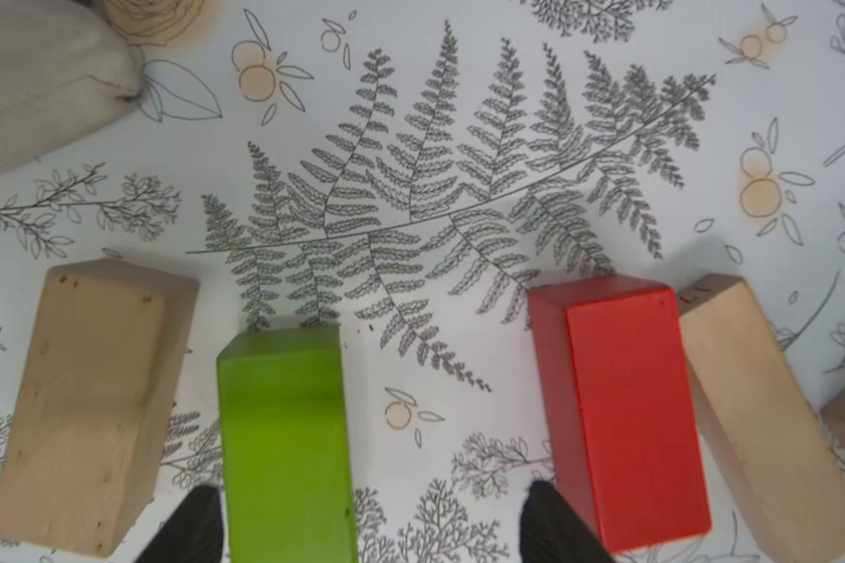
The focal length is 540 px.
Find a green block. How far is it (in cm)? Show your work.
Position in the image: (278, 369)
Endpoints: (225, 484), (349, 474)
Apparent size = √((349 - 225)² + (484 - 474)²) = 124 px
Real size ≈ 2.9 cm
Depth = focal length × real size / apparent size = 540 × 2.9 / 124 = 12.6 cm
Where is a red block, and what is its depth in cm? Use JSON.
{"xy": [602, 322], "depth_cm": 13.2}
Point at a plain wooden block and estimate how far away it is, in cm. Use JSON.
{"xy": [756, 418], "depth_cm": 14.7}
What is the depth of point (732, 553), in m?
0.16
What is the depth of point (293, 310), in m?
0.16
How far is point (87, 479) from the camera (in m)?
0.12
